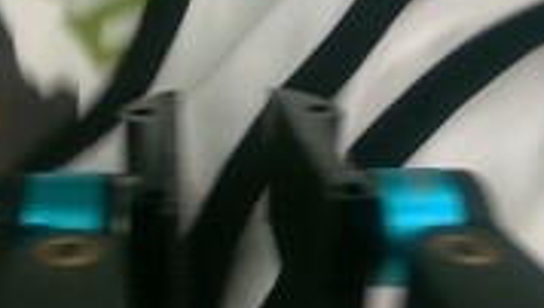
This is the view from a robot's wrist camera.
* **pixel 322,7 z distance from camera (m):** 0.15
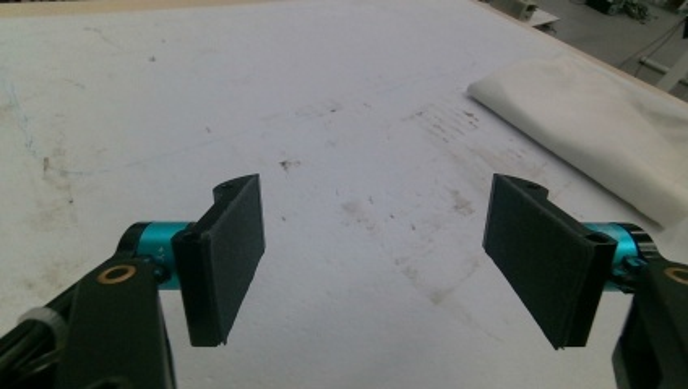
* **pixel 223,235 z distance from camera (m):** 0.08
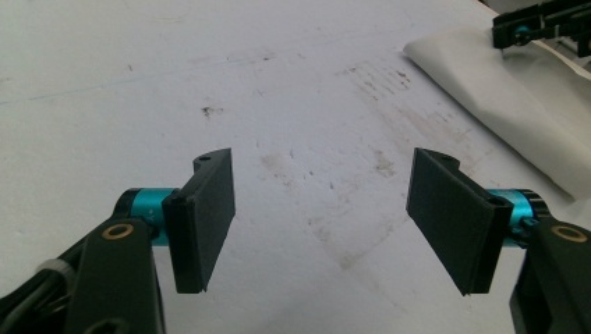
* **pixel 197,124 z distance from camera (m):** 0.18
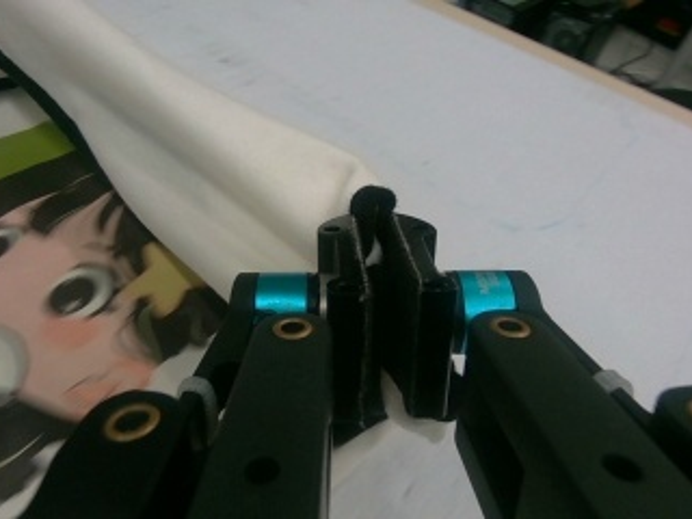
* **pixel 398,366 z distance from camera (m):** 0.09
